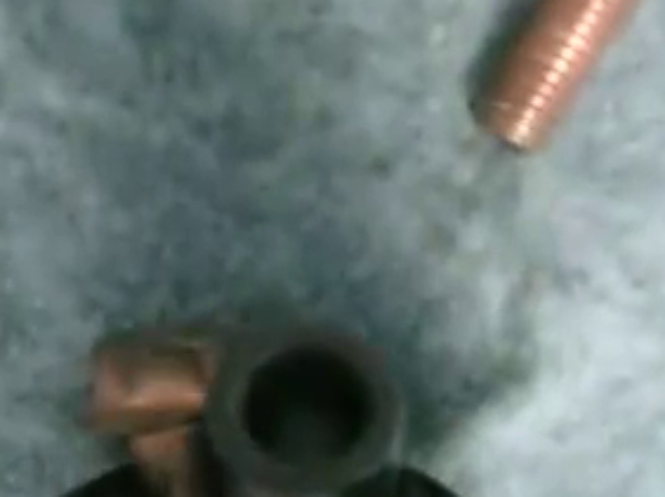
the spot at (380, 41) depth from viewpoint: 12.6 cm
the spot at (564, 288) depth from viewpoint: 12.8 cm
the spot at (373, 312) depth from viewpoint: 12.6 cm
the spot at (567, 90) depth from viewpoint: 12.4 cm
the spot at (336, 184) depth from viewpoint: 12.5 cm
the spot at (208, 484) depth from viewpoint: 11.3 cm
